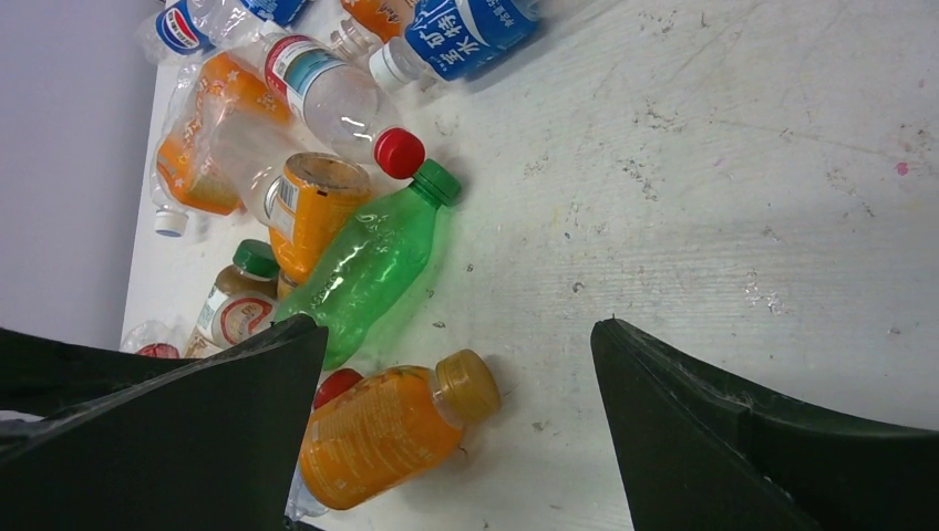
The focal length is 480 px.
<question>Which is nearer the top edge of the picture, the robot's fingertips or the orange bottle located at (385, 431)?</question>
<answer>the robot's fingertips</answer>
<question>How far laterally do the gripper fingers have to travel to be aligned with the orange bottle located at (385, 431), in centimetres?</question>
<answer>4.0 centimetres to the left</answer>
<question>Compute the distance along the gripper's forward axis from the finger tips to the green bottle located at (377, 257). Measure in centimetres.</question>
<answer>11.8 centimetres</answer>
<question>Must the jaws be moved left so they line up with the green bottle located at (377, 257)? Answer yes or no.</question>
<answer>yes</answer>
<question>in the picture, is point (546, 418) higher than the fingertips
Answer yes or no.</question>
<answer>no</answer>
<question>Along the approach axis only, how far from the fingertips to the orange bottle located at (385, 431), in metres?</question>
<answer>0.016 metres</answer>
